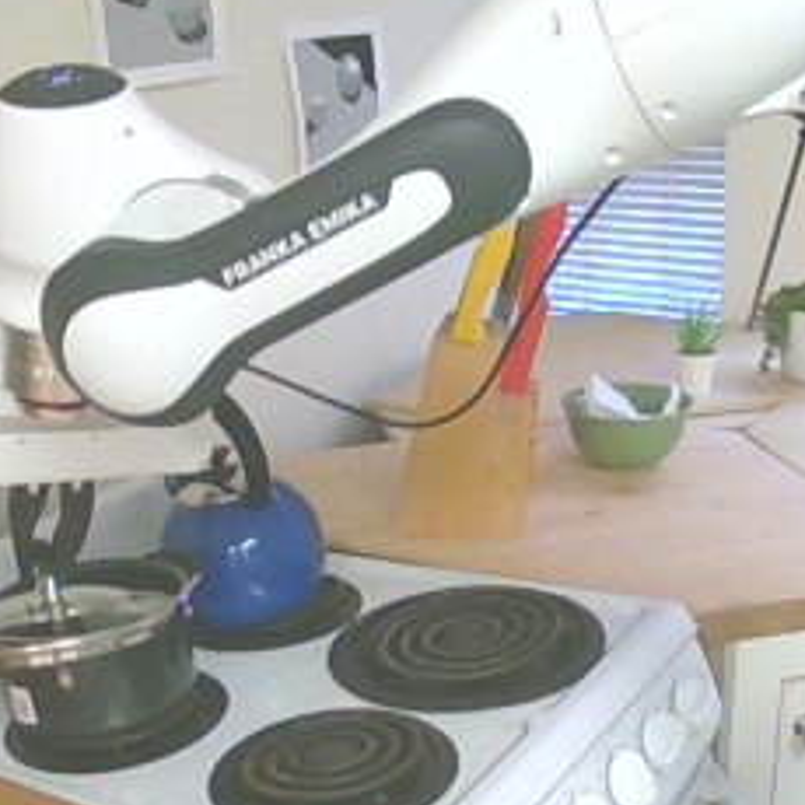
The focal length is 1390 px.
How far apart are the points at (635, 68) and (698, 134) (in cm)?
4.9
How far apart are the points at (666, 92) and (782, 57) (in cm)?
4.9
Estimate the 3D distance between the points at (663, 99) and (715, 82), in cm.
2.3
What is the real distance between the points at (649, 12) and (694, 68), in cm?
3.0
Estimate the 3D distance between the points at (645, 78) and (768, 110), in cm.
6.1
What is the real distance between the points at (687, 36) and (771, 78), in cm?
4.3
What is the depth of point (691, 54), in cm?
58.8
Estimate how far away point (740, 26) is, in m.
0.58
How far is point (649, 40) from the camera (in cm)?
58.9
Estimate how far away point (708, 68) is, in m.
0.59
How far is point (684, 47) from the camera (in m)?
0.59
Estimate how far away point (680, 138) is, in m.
0.62
